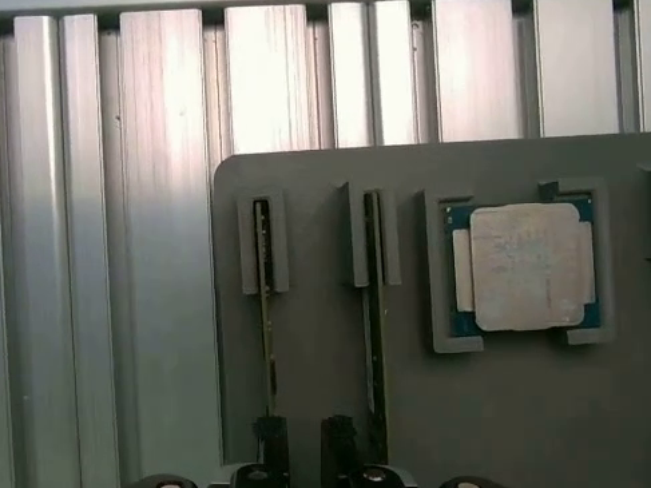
the square silver processor chip seen at (527, 246) depth value	7 inches
